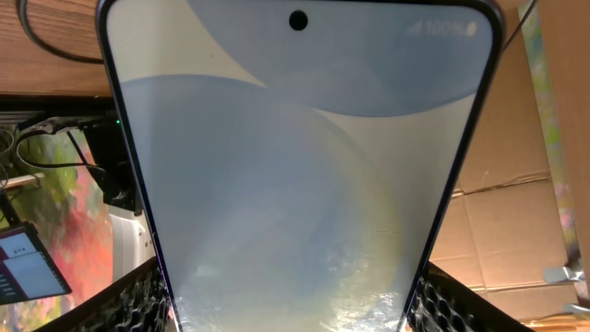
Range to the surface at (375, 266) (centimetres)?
about 8.4 cm

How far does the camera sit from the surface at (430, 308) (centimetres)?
about 8.2 cm

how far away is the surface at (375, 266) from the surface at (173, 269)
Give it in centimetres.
about 5.8 cm

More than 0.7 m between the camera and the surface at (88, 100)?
no

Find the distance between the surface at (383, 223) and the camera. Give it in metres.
about 0.078 m

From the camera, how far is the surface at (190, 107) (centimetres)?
about 6.6 cm

